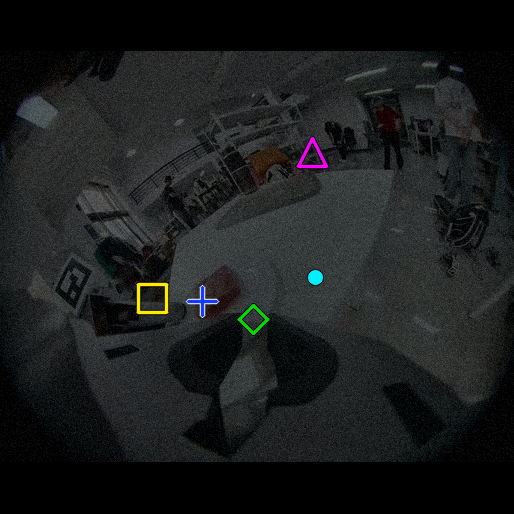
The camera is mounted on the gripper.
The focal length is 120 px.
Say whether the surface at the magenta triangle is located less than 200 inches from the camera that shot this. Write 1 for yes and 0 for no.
1

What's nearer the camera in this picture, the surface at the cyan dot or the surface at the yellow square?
The surface at the cyan dot is in front.

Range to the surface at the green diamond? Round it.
Depth: 4 inches.

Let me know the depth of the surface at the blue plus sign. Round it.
The depth is 6 inches.

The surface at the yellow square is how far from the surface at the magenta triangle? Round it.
My estimate is 185 inches.

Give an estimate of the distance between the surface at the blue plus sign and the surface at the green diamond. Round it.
The distance is about 3 inches.

